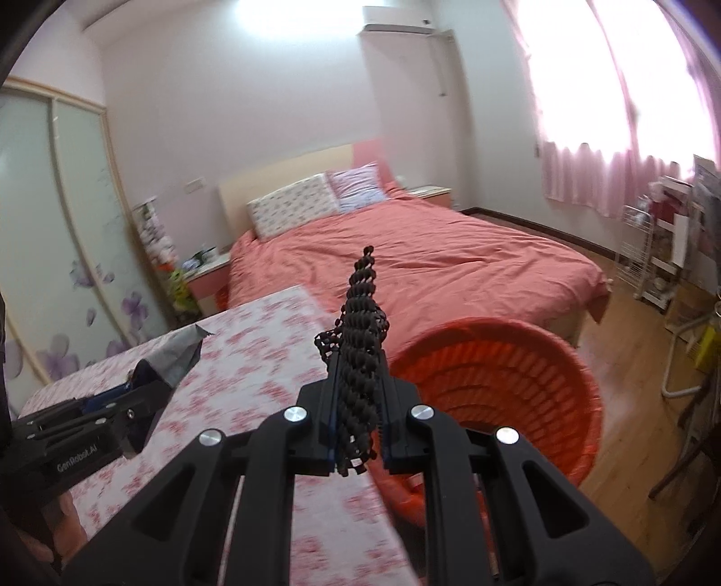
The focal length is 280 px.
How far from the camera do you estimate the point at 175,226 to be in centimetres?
198.9

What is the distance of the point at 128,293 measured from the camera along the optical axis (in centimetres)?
155.0

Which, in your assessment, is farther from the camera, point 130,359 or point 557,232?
point 557,232

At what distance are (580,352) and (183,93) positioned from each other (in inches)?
131.62

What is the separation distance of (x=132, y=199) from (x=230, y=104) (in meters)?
1.201

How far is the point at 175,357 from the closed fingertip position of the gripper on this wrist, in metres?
0.128

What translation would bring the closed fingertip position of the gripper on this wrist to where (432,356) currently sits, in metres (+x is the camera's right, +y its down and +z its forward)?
(0.105, 0.052, 0.252)

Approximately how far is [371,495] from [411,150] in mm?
2871

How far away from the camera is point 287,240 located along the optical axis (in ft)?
6.181

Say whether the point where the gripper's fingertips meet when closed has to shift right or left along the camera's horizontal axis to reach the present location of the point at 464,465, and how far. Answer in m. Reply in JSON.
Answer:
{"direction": "right", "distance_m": 0.023}

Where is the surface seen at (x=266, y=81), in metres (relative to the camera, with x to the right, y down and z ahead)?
(-0.797, -1.852, 1.785)

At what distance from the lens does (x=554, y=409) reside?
285mm

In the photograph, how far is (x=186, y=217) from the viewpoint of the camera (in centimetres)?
200.7

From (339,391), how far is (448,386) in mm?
373

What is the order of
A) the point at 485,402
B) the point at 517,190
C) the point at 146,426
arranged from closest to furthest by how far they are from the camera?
the point at 146,426 < the point at 485,402 < the point at 517,190

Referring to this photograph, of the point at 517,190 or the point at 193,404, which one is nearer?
the point at 193,404

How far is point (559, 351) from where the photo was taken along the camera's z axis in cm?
27.8

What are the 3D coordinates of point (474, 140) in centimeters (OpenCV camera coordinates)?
(129.2, -171.8, 255.7)

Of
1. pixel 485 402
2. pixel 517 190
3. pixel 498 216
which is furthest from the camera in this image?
pixel 498 216

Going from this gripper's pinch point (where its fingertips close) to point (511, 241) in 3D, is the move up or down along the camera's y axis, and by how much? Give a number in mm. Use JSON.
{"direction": "up", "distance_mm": 283}

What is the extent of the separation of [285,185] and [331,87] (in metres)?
1.048

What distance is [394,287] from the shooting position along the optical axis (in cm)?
102.1

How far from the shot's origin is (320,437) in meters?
0.067

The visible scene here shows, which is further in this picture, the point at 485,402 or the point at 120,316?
the point at 120,316

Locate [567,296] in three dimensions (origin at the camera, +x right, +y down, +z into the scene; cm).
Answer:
(72.1, 0.7, 76.0)

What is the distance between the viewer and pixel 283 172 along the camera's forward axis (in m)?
2.103

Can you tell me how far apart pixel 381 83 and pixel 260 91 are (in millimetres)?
1154
